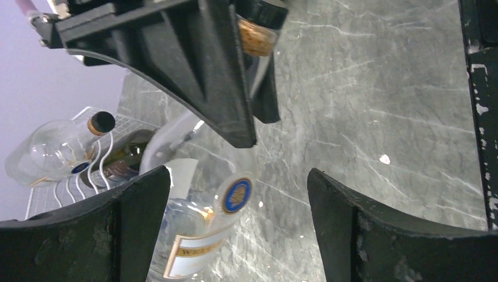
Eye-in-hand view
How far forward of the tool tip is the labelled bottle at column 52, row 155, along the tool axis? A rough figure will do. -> Something like 6 inches.
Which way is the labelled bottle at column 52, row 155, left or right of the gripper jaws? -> Hmm, left.
